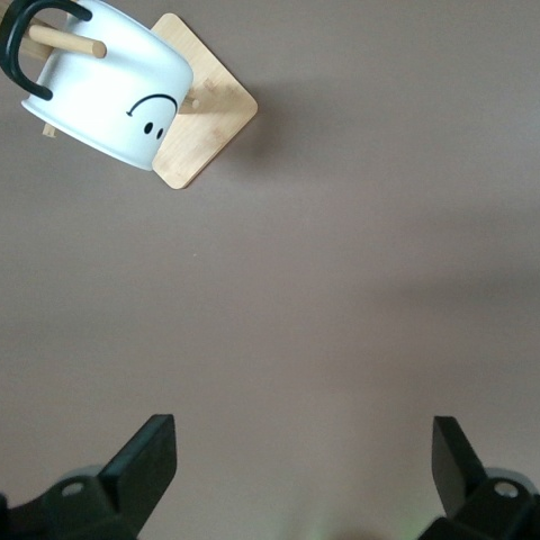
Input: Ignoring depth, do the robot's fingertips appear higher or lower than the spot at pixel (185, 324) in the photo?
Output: lower
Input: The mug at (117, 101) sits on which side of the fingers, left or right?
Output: left
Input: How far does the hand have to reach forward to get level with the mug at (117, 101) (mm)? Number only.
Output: 145
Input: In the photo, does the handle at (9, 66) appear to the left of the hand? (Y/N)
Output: Y
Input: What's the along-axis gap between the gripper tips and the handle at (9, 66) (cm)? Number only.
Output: 11.7
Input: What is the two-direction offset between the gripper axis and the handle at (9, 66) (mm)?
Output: left: 188, up: 180
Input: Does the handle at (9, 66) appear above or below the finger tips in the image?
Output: above
